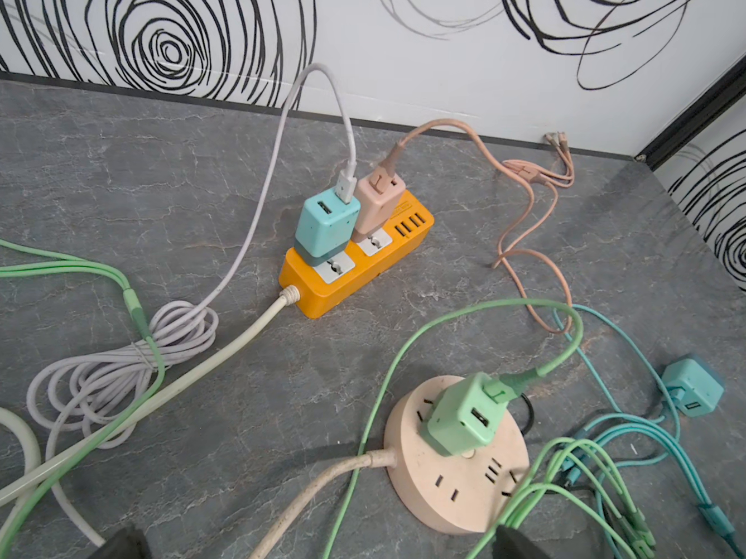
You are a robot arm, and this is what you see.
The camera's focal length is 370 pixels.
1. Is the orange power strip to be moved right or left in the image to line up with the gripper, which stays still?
left
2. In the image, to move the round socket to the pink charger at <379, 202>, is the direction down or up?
up
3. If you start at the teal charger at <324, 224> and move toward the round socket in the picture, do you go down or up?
down
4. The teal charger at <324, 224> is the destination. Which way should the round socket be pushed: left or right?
left
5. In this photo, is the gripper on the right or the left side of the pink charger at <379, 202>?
left
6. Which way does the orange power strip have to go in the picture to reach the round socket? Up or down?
down
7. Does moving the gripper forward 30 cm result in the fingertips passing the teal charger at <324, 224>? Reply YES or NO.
YES
